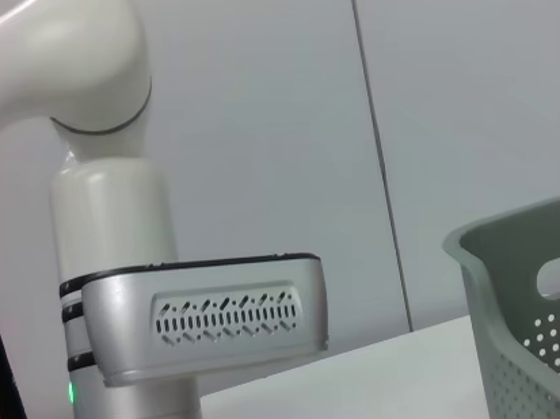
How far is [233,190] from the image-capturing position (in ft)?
2.563

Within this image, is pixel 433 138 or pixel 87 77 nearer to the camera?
pixel 87 77

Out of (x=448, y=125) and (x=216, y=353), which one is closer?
(x=216, y=353)

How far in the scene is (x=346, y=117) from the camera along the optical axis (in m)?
0.779

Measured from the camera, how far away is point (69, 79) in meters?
0.400

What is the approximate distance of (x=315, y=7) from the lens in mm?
749

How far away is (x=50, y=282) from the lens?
2.553 ft

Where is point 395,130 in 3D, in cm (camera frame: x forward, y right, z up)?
(79.0, 11.1, 7.6)

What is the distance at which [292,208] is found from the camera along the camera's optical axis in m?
0.795

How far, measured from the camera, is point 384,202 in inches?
31.75

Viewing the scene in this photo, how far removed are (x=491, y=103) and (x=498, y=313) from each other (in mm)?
421

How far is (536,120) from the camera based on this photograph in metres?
0.809

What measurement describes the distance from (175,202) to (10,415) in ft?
1.001

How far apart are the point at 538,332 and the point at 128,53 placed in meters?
0.302

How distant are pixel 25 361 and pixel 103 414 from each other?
456 mm

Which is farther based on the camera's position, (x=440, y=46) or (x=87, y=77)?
(x=440, y=46)

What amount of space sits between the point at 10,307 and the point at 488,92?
497 mm

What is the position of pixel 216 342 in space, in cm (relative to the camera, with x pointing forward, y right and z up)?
(35.3, -2.7, -5.7)

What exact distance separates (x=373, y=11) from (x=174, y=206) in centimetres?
25.9

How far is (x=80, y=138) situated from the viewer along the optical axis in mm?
433

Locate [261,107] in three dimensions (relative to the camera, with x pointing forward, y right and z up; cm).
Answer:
(76.5, -1.7, 9.4)
